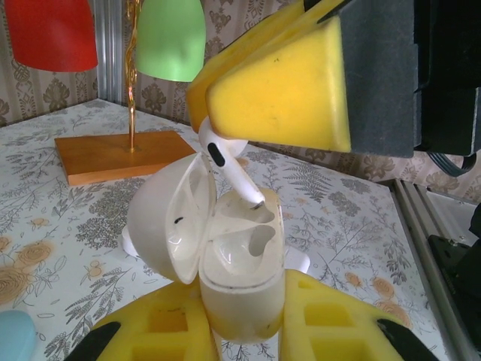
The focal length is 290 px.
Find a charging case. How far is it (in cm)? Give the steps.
Position in the image: (186, 235)
Edge pixels: (155, 173), (283, 300)
Apparent size = √((283 − 155)² + (300 − 173)²) = 180 px
Actual size ≈ 4.4 cm
Distance = focal length × actual size / apparent size = 290 × 4.4 / 180 = 7.1 cm
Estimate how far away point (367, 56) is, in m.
0.08
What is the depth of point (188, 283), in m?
0.07
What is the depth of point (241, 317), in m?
0.06
